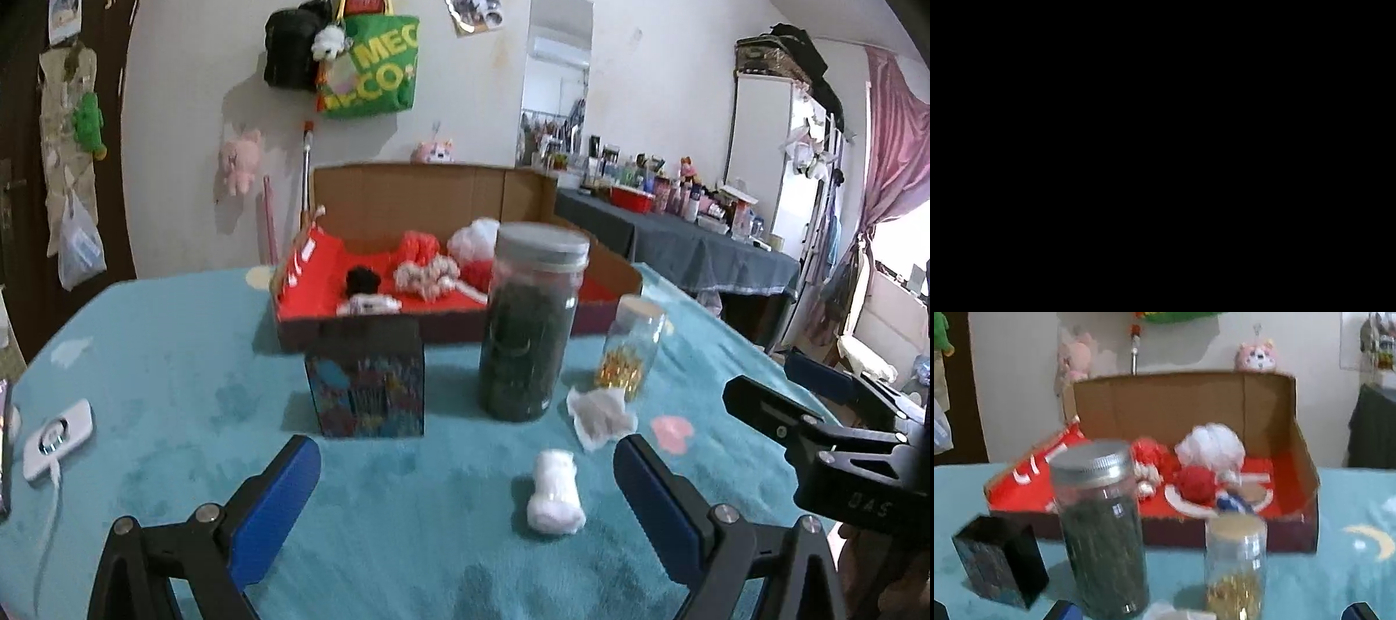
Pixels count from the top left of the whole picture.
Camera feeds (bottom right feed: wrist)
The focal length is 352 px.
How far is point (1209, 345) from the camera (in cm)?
128.2
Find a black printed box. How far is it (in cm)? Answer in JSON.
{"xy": [999, 562], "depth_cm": 23.7}
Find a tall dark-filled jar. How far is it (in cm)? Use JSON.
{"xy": [1104, 533], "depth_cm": 22.0}
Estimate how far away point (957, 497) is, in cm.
47.0
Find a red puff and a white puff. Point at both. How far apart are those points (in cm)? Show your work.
Red puff: at (1193, 482), depth: about 41.2 cm
White puff: at (1212, 442), depth: about 45.2 cm
Gap in the image plane: about 6.0 cm
Depth gap = 45.2 - 41.2 = 4.0 cm
Distance = sqrt(gap in the image plane^2 + depth gap^2) = sqrt(6.0^2 + 4.0^2) = 7.2 cm
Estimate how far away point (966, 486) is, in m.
0.512
